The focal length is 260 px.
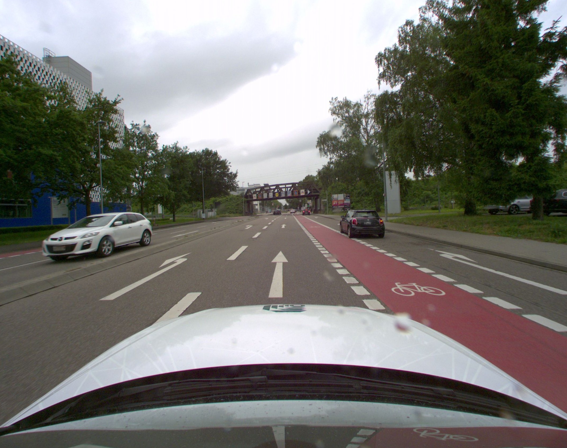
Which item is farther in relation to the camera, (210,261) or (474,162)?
(474,162)

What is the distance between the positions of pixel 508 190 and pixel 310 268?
10294 mm

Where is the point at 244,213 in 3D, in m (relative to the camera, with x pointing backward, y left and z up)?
(-76.52, 11.88, 3.17)

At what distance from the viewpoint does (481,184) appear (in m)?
11.9

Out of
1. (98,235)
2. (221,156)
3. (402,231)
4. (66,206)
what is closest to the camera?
(98,235)

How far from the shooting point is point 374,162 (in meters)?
37.2

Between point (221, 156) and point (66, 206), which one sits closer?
point (66, 206)

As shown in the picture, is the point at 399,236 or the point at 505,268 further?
the point at 399,236

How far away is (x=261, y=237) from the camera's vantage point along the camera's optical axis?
13637 mm

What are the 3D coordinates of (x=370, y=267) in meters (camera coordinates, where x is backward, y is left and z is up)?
(-6.74, -2.20, -1.09)

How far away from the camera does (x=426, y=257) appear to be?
25.7ft

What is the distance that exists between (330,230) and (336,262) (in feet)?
32.7

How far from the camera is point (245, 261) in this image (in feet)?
25.3

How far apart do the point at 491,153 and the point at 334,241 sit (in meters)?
8.17

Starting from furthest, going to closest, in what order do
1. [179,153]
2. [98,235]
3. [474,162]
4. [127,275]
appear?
[179,153] → [474,162] → [98,235] → [127,275]

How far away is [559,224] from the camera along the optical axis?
977cm

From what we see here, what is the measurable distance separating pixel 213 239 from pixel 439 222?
44.3 feet

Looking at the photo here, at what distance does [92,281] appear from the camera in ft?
19.1

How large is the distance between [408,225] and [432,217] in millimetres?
2581

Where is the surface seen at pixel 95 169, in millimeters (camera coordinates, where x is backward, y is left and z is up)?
(-26670, 19886, 5725)

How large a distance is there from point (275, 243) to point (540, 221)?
35.7 feet

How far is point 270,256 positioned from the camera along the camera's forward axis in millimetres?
8287

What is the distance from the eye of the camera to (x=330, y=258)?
7.95 metres
